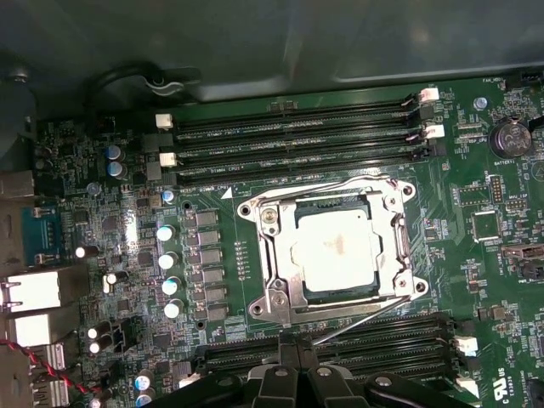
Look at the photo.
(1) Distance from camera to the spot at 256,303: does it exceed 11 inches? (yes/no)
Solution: No
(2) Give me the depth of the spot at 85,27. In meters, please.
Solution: Roughly 0.118 meters
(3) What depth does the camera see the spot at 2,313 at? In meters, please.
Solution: Roughly 0.152 meters
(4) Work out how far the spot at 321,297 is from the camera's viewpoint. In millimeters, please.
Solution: Roughly 187 millimeters
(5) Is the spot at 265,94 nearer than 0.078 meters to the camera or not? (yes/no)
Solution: No
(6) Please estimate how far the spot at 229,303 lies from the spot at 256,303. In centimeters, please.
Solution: Roughly 1.5 centimeters
